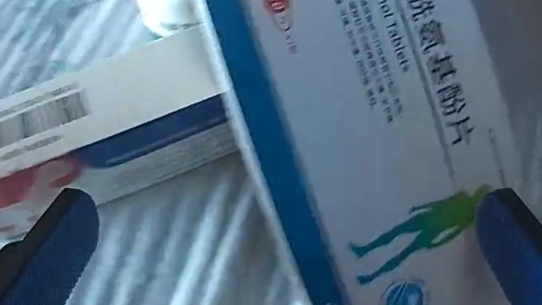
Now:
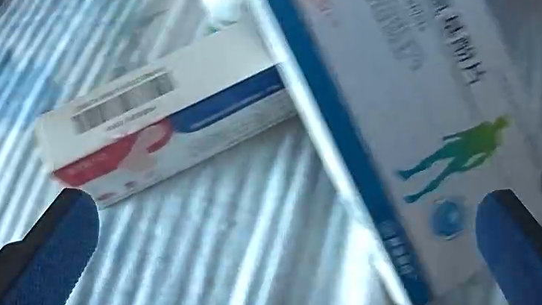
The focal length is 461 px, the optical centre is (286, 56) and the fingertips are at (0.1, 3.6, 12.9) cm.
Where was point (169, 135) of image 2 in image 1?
[78, 170]
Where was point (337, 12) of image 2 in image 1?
[299, 34]
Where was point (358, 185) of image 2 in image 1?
[299, 262]
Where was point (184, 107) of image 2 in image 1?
[96, 140]
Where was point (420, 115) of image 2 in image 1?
[387, 178]
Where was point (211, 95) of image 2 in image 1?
[131, 130]
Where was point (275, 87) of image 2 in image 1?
[216, 120]
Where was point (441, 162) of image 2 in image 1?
[405, 237]
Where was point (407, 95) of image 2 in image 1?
[375, 150]
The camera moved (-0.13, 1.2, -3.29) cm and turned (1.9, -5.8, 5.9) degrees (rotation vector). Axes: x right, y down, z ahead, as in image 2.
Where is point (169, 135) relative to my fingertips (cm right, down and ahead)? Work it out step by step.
In image 1: (78, 170)
Lens distortion: too large to triangulate
Depth ≈ 14.3 cm
Right of the camera ≈ -3.8 cm
Down from the camera ≈ 2.5 cm
Offset = (right, down, depth) − fingertips = (-3.8, 2.5, 14.3) − (0.1, 3.6, 12.9) = (-3.9, -1.1, 1.4) cm
Would the fingertips close on that exact spot? no
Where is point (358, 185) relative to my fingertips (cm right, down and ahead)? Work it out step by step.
In image 1: (299, 262)
Lens distortion: too large to triangulate
Depth ≈ 12.0 cm
Right of the camera = (x − centre x) × depth ÷ focal length = (358 − 286) × 12.0 ÷ 461 = 1.9 cm
Down from the camera = (y − centre y) × depth ÷ focal length = (185 − 56) × 12.0 ÷ 461 = 3.4 cm
Offset = (right, down, depth) − fingertips = (1.9, 3.4, 12.0) − (0.1, 3.6, 12.9) = (1.8, -0.2, -0.9) cm
Would the fingertips close on that exact spot? yes
